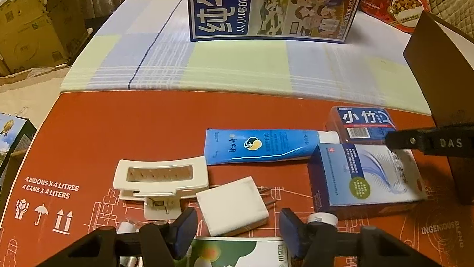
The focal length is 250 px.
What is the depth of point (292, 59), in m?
0.347
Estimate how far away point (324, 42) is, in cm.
38.5
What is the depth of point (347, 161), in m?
0.207
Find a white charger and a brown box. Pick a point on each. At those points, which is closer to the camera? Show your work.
White charger: pixel (232, 208), depth ≈ 19.2 cm
Brown box: pixel (43, 39), depth ≈ 69.1 cm
Compare the depths: 19.2 < 69.1
Closer to the camera: white charger
